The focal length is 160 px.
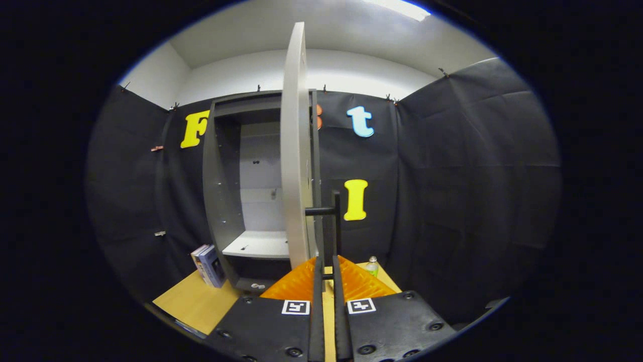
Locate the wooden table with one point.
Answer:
(196, 301)

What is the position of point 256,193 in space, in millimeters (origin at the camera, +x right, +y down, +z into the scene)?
(-335, 35, 752)

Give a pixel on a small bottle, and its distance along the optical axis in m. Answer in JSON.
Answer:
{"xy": [372, 265], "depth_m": 0.602}

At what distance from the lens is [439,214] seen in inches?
29.11

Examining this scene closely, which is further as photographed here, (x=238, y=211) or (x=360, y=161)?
(x=360, y=161)

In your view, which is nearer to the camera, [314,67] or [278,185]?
[278,185]

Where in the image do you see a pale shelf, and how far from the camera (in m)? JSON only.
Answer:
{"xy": [256, 244], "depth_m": 0.573}

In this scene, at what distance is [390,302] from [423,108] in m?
1.128

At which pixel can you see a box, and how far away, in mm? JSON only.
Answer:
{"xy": [207, 265], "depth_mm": 520}

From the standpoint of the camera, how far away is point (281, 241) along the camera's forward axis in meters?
0.617

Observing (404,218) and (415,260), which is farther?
(404,218)

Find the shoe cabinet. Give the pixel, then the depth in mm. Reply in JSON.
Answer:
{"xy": [220, 191], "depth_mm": 528}

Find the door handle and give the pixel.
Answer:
(335,220)

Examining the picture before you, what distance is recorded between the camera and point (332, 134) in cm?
101.5

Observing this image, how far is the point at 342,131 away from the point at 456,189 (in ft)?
2.610

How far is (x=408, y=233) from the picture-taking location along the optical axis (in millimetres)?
992

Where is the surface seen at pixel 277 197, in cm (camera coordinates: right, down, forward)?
(-23.2, 5.7, 76.8)

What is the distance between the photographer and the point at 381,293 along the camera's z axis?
0.072 m

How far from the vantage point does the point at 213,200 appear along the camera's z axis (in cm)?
46.8

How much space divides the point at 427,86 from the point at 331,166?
0.901 metres

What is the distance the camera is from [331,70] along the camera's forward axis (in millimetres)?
1038

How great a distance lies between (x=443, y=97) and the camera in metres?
0.601

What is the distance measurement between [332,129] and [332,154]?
191mm
